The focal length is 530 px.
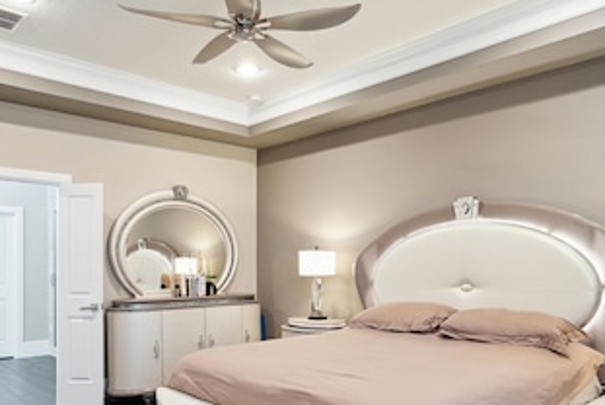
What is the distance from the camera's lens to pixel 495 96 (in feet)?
14.2

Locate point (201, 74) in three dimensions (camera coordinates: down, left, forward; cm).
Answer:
(-111, 90, 492)

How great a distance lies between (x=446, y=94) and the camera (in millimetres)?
4570

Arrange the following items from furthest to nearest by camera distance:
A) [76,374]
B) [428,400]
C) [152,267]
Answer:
[152,267] > [76,374] > [428,400]

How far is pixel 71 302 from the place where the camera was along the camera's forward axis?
480 cm

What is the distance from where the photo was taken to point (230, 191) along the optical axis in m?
6.29

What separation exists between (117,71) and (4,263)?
4.34m

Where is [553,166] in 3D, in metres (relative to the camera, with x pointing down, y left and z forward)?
(-0.25, -1.83, 3.93)

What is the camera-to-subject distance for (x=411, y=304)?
4.18 m

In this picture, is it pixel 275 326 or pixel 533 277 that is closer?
pixel 533 277

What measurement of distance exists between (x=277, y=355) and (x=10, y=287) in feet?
19.7

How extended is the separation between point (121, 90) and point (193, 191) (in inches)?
54.9

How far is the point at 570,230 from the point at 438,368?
1.70 meters

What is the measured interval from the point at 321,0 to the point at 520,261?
7.44 feet

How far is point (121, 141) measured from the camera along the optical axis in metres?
5.42

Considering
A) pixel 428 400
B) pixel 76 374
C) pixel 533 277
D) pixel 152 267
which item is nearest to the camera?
pixel 428 400

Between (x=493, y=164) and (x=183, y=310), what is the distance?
3156mm

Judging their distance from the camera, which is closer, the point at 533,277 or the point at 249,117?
the point at 533,277

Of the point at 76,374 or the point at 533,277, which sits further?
the point at 76,374

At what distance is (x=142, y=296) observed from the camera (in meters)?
5.34

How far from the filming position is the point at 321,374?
2.60 meters

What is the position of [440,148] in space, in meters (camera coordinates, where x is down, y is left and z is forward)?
(-0.44, -1.20, 4.69)

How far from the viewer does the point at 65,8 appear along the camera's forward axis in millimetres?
3679
